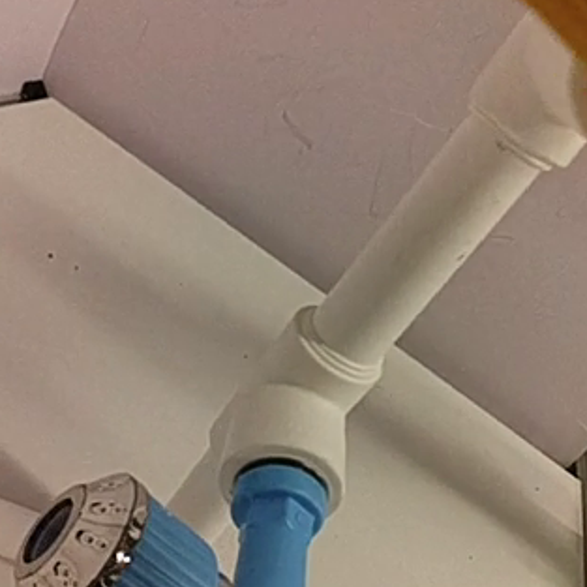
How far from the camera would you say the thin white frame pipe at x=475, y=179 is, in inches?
6.4 in

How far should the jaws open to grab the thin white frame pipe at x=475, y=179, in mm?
24 mm

